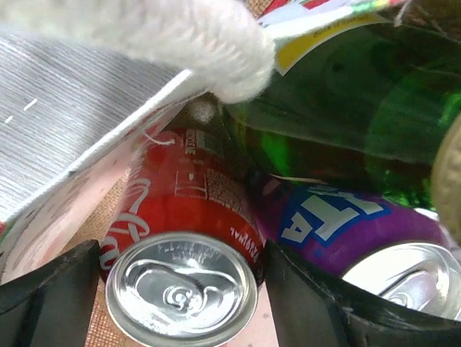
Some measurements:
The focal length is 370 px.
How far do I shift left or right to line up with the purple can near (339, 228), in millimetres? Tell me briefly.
Probably 56 mm to the right.

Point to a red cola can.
(186, 196)

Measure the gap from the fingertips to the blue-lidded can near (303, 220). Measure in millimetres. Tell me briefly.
This photo doesn't show any blue-lidded can.

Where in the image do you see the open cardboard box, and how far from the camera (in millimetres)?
I don't see an open cardboard box.

